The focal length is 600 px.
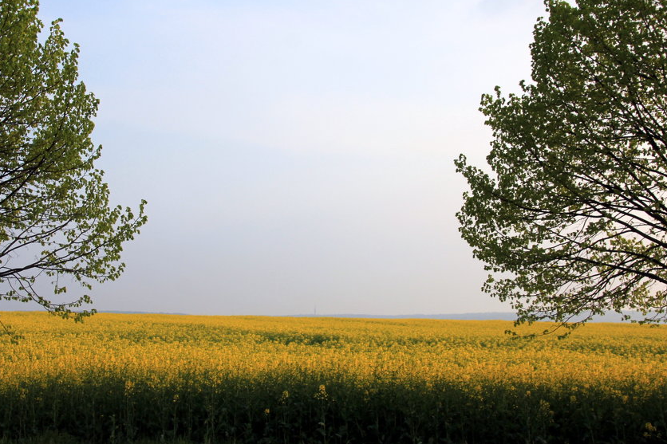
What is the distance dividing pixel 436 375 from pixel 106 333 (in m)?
19.1

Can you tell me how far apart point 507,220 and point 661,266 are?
2.78m

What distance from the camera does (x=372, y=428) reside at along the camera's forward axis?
500 inches

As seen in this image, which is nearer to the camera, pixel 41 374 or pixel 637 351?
pixel 41 374

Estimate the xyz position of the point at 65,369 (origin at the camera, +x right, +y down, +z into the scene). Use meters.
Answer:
(-6.89, 3.80, 15.47)

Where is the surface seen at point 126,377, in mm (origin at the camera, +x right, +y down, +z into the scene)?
(-4932, 3705, 14344)

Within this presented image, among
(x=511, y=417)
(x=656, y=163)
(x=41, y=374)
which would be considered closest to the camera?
(x=656, y=163)

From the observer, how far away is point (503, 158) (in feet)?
38.4

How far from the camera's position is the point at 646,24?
33.9 feet

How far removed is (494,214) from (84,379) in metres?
10.2

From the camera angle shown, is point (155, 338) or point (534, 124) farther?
point (155, 338)

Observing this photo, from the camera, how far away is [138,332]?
29.4 m

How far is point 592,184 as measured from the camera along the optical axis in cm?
1097

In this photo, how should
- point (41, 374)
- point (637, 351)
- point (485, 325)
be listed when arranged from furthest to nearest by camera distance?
point (485, 325) > point (637, 351) > point (41, 374)

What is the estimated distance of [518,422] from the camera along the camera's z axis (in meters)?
12.7

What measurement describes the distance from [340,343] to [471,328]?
45.6ft

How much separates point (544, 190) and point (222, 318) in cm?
3798

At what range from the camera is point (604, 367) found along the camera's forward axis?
17.6 metres

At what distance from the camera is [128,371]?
14.9 metres

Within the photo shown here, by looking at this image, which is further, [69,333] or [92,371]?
[69,333]

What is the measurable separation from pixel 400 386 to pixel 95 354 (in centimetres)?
1112

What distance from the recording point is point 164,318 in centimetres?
4319

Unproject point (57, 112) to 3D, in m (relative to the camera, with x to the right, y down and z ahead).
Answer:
(-4.90, -1.94, 10.62)
